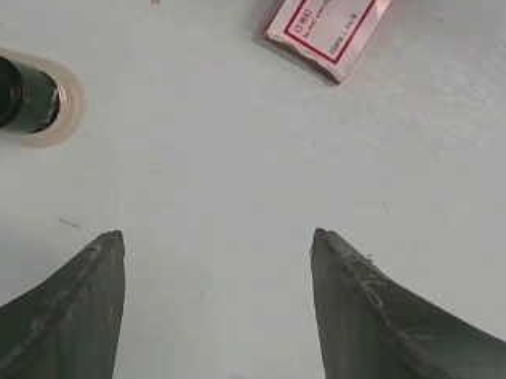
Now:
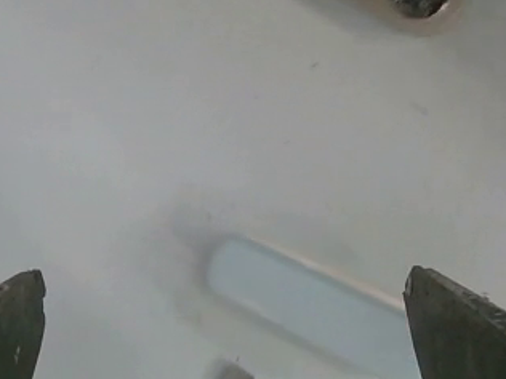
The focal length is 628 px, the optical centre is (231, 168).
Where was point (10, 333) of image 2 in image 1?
on the gripper
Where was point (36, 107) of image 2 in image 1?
out of view
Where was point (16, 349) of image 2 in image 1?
on the gripper
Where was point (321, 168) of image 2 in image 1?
out of view
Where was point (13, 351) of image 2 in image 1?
on the gripper
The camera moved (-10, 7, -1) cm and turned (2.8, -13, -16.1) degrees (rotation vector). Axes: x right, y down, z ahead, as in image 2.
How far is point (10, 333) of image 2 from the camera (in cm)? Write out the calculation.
Match in image 1: it moves with the camera, so can't triangulate
Depth ≈ 12.2 cm
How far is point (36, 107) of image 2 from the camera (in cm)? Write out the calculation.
Match in image 1: out of view, so can't triangulate
Depth ≈ 34.4 cm
